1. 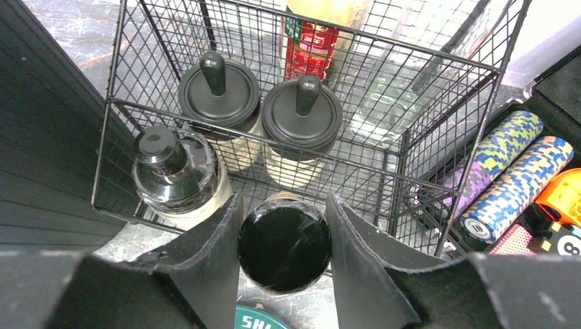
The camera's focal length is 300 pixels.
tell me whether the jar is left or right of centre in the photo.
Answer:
left
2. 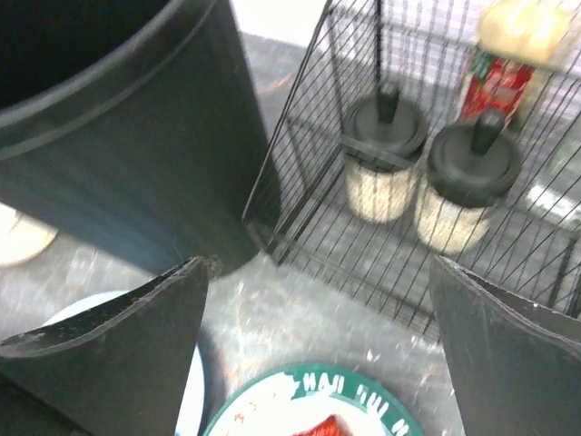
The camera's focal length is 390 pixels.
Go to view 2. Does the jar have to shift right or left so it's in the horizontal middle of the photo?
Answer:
left
